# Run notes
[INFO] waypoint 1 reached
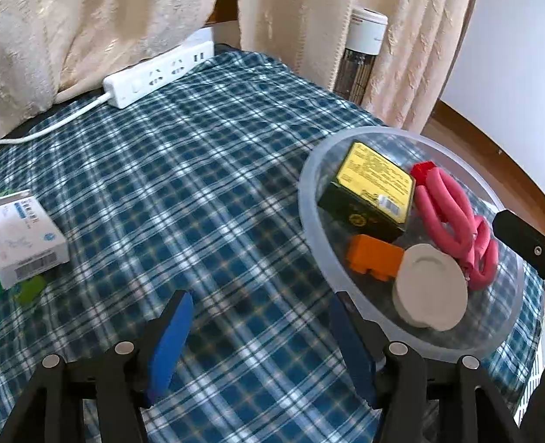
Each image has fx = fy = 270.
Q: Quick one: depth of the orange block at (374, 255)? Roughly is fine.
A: Approximately 159 mm
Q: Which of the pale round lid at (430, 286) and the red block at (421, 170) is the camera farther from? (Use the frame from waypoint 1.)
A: The red block
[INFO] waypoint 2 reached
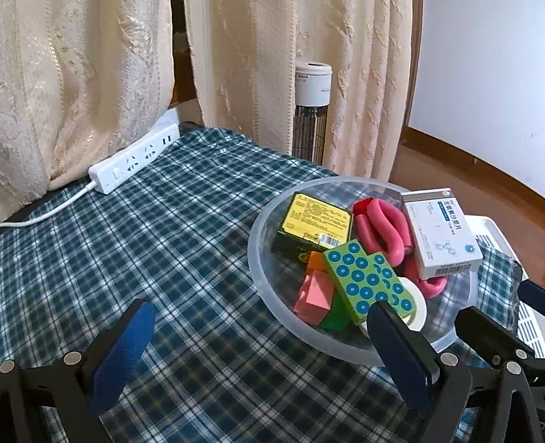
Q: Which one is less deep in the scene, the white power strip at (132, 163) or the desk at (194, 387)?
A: The desk
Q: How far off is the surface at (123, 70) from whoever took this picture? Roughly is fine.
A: Approximately 284 mm
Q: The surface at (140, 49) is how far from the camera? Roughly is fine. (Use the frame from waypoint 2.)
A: Approximately 279 mm
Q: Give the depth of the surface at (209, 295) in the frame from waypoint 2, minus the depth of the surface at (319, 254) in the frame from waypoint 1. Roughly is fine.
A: 75 mm
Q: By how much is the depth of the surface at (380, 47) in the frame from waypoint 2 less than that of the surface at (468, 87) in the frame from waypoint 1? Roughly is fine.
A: 752 mm
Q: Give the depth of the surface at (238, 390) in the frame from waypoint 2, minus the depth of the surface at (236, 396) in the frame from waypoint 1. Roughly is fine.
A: 37 mm
